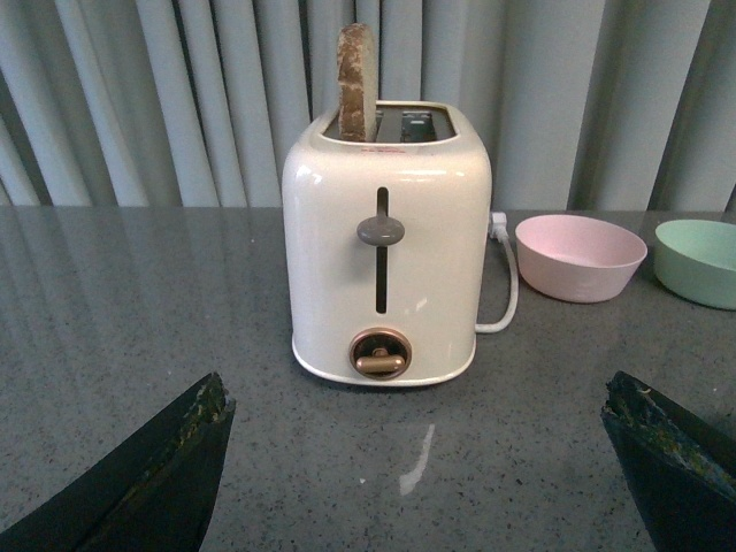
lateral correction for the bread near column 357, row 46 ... left
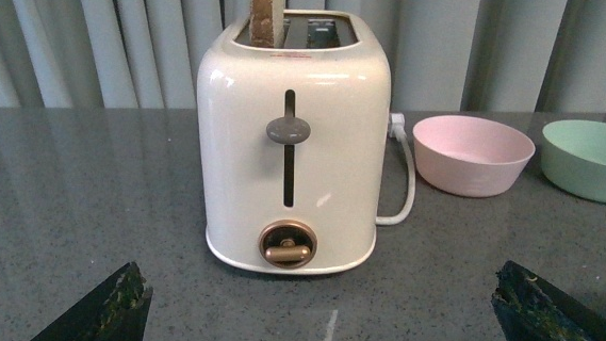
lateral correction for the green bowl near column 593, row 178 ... right
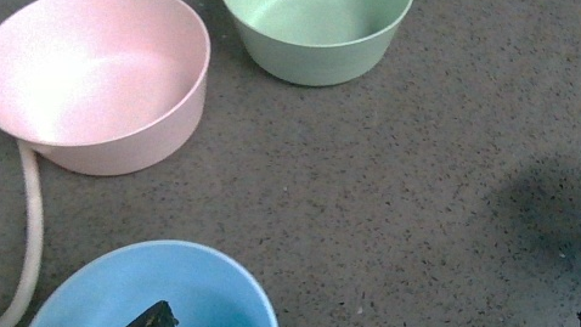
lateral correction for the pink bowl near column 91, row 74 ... left
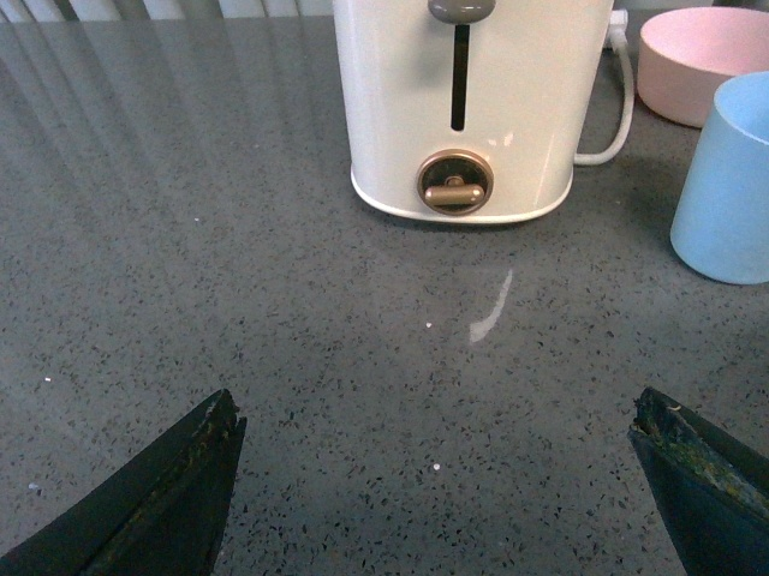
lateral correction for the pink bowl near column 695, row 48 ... right
